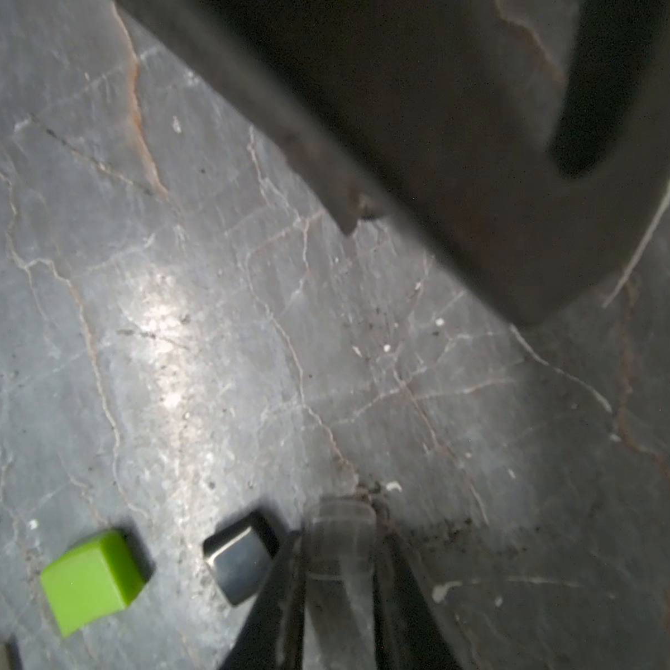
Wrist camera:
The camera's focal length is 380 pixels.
1. If this photo were cropped to just its right half, would most of the green cap located at (89, 579) survive the crop?
No.
2. The black cap located at (240, 559) is not as close as the green cap located at (89, 579) to which side edge of the photo, left or right?
Left.
